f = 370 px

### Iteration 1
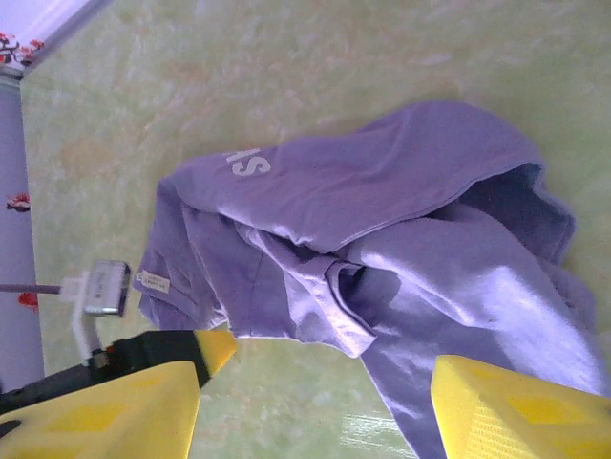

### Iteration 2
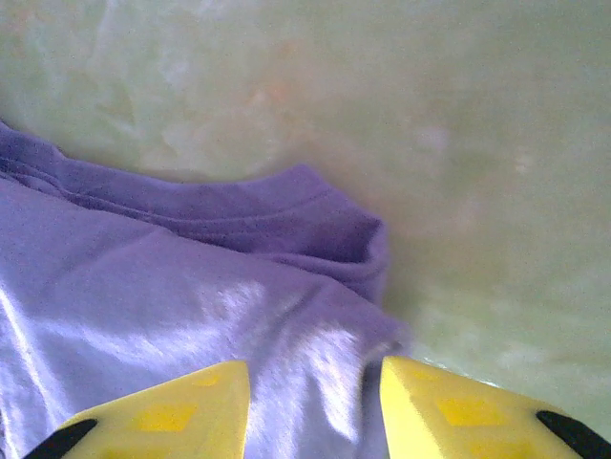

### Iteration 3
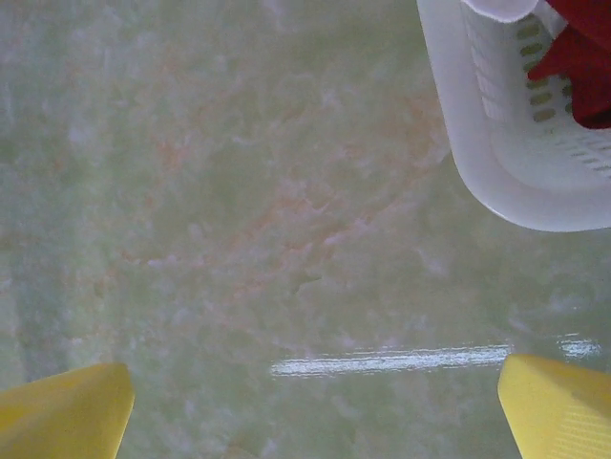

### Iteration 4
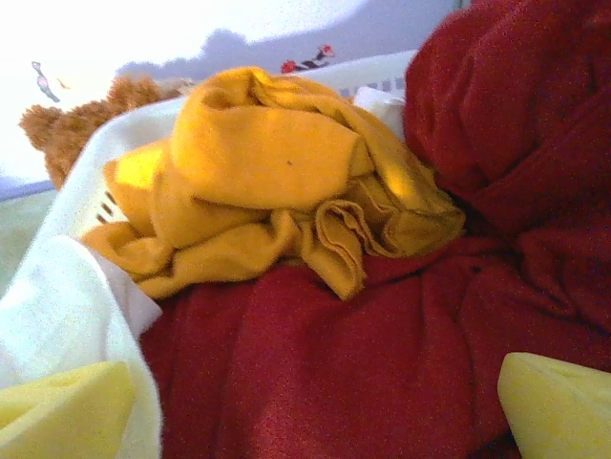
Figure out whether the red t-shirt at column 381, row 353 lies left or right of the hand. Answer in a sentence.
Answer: To grasp the red t-shirt at column 381, row 353, the jaws have to slide right.
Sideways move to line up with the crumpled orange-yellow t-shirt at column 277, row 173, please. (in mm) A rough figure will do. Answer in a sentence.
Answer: The left/right displacement of the crumpled orange-yellow t-shirt at column 277, row 173 relative to the tool tip is 14 mm left.
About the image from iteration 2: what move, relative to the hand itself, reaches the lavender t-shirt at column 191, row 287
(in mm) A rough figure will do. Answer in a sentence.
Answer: The three-part move needed to put the fingertips on the lavender t-shirt at column 191, row 287 is 38 mm left, 7 mm up and 29 mm forward.
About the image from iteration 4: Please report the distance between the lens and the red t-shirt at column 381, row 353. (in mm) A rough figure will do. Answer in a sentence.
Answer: The range from the camera to the red t-shirt at column 381, row 353 is 105 mm.
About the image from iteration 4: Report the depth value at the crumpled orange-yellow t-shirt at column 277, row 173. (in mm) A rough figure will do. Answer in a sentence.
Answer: From where the picture was taken, the crumpled orange-yellow t-shirt at column 277, row 173 is about 144 mm away.
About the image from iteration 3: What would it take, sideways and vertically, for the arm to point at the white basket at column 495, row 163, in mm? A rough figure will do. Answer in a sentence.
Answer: The horizontal and vertical correction to target the white basket at column 495, row 163 is 71 mm right and 36 mm up.
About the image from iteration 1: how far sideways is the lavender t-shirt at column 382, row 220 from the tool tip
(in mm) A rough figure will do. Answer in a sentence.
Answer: The left/right displacement of the lavender t-shirt at column 382, row 220 relative to the tool tip is 44 mm right.
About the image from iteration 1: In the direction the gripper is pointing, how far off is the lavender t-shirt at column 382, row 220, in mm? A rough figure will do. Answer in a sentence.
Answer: Depth-wise, along the approach, the lavender t-shirt at column 382, row 220 lies in front of the fingers by 144 mm.
